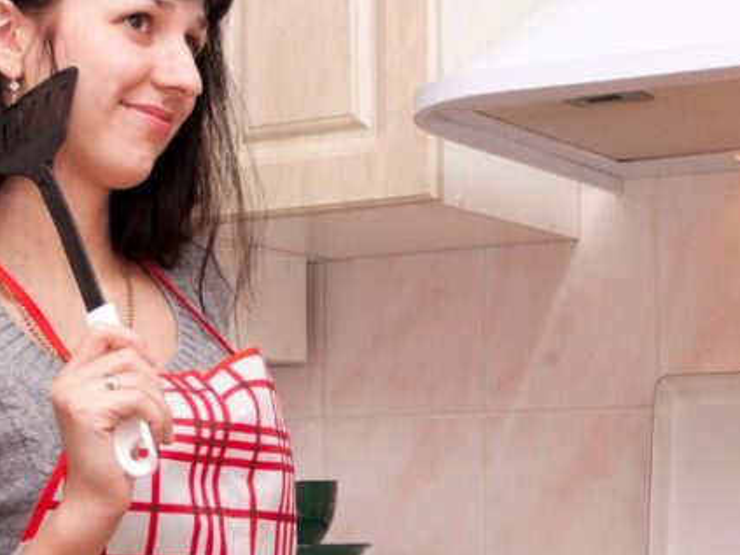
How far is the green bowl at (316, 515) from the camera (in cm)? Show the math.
Edge pixels: (316, 479), (316, 544)
Actual size ≈ 6.3 cm
Size in pixels = 544 − 479 = 65 px
Focal length ≈ 1970 px
Distance = focal length × actual size / size in pixels = 1970 × 6.3 / 65 = 190.9 cm
